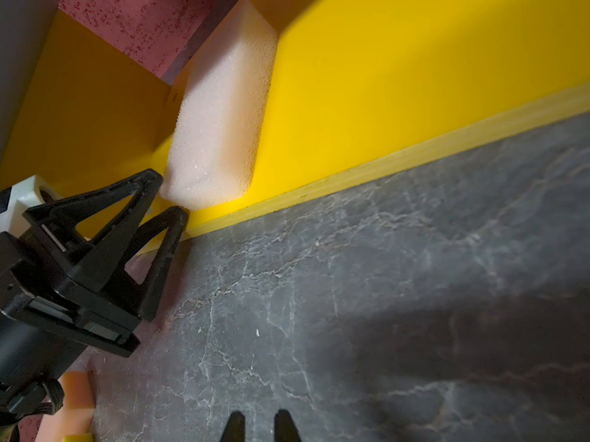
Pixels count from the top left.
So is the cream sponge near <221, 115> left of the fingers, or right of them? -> Left.
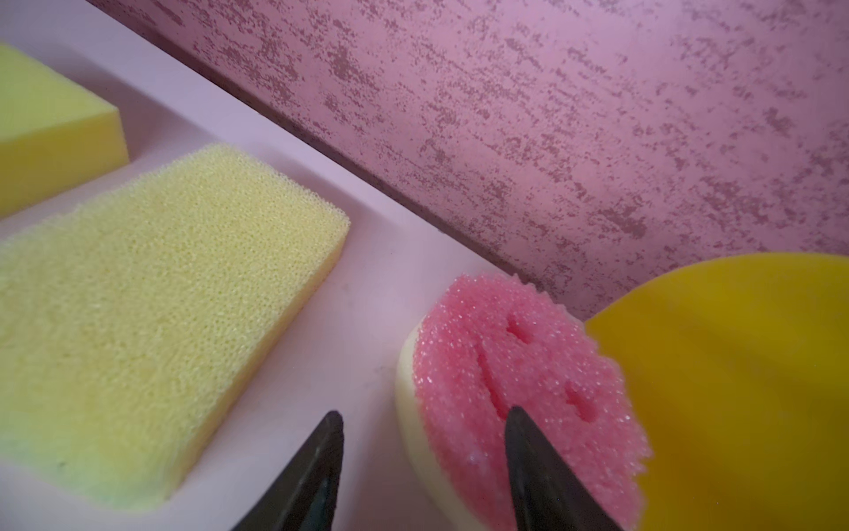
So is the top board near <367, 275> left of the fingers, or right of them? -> Left.
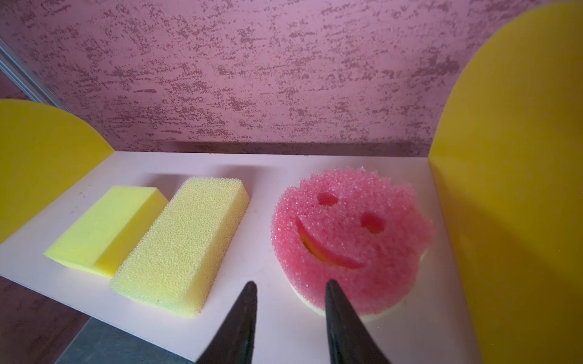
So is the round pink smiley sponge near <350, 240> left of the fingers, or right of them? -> Right.
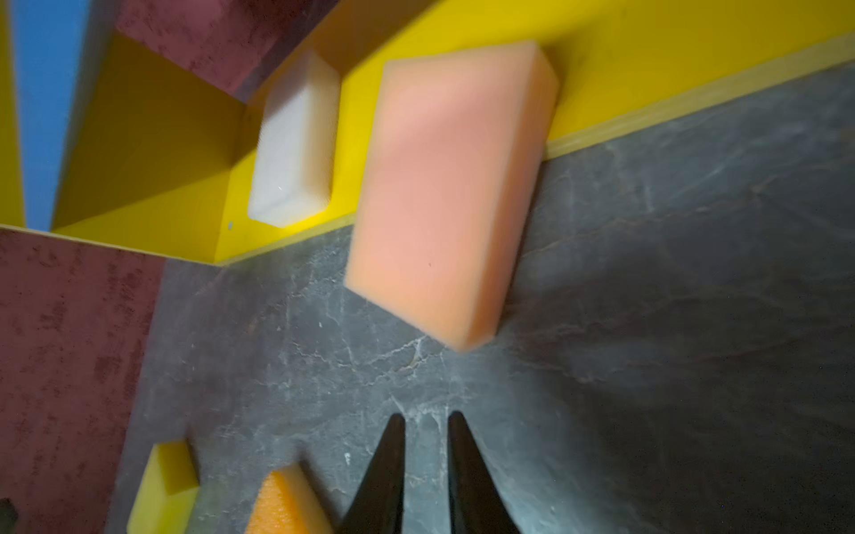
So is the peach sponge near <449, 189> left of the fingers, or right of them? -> Right.
